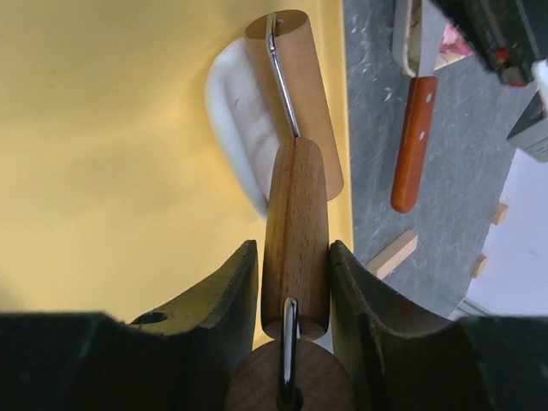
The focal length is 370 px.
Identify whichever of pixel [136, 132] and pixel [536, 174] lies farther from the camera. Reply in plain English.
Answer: I think pixel [536, 174].
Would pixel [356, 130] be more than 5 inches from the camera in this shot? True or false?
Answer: true
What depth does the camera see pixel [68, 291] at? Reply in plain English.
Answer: It's 7.3 inches away.
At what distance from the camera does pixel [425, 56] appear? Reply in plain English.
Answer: 10.6 inches or so.
